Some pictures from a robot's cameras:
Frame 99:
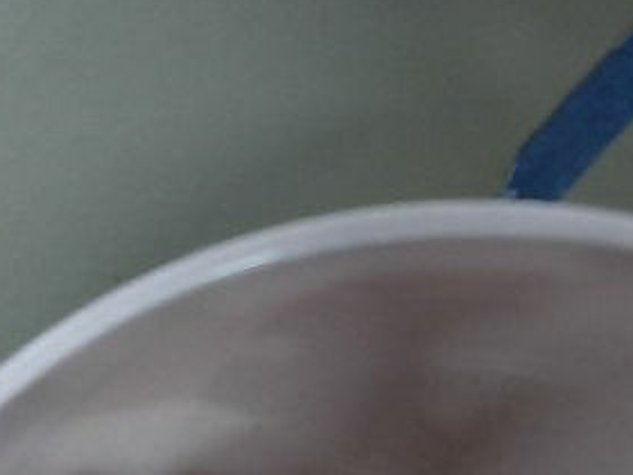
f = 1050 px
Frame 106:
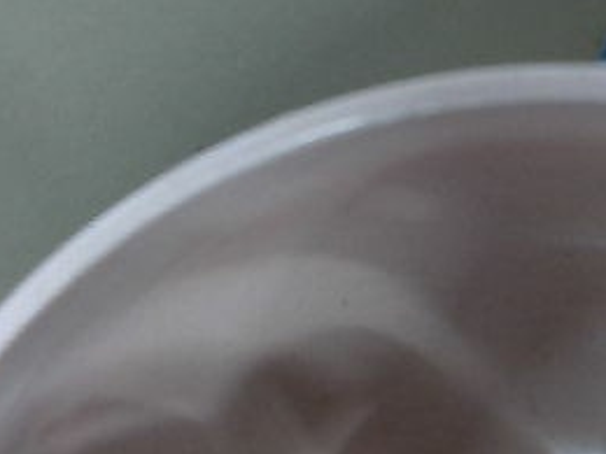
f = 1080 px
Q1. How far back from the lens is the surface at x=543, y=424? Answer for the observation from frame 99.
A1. 15.4cm

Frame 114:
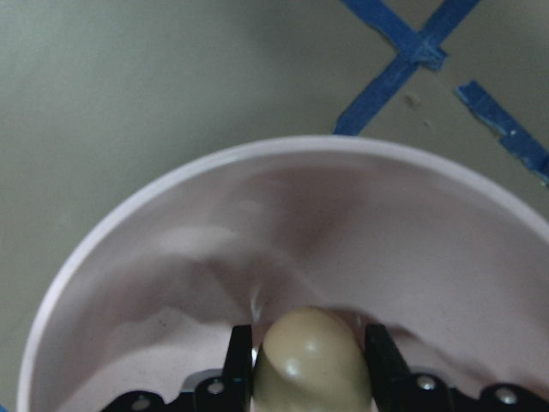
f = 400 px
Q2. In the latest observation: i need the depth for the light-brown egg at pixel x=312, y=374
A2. 12.4cm

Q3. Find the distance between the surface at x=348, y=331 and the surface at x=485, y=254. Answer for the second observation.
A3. 2.3cm

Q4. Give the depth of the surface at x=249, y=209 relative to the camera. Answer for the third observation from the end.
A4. 17.1cm

